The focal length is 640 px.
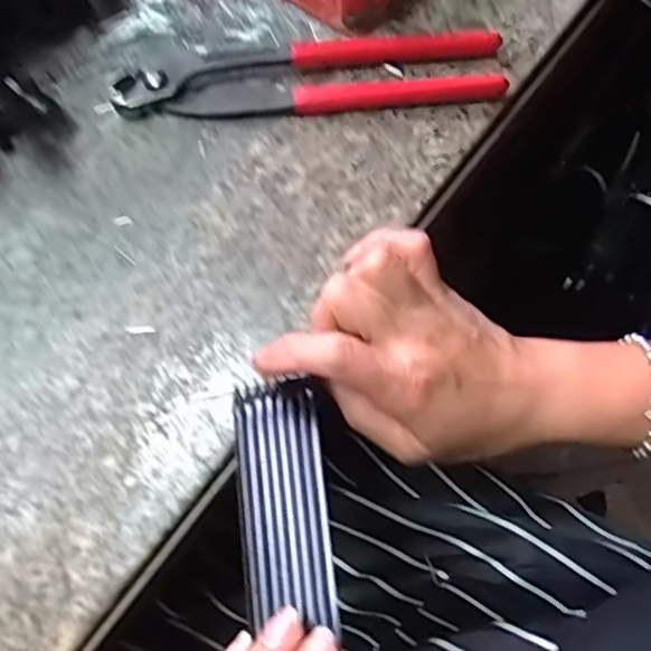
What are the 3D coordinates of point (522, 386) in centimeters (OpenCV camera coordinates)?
(8.9, 2.7, 29.0)

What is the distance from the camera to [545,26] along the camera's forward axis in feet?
1.11

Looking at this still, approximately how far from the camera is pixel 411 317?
281 mm

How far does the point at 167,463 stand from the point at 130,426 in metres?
0.03

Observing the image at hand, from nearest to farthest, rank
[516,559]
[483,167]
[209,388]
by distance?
[209,388]
[516,559]
[483,167]

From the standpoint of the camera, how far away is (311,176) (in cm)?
32.3

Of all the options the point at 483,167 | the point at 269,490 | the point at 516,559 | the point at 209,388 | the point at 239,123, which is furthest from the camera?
the point at 483,167

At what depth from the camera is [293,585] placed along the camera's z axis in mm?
241

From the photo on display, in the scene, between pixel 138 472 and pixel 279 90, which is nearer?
pixel 138 472

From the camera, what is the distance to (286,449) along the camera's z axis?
10.87 inches

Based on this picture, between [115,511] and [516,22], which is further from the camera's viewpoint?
[516,22]

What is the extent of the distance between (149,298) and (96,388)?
1.92 inches

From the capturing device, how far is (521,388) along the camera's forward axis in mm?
289

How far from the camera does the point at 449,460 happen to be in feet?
0.99

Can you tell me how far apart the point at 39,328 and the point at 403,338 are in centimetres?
17.3

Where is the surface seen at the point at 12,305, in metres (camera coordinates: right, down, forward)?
(-0.151, -0.009, 0.311)

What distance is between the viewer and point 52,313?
1.017 feet

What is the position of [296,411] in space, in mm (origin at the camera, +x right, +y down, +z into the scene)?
(-13, 38, 284)

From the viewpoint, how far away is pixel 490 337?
300mm

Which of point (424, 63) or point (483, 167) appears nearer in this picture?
point (424, 63)

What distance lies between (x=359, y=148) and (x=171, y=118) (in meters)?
0.10

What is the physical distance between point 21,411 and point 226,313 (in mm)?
104

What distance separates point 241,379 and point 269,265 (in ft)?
0.19
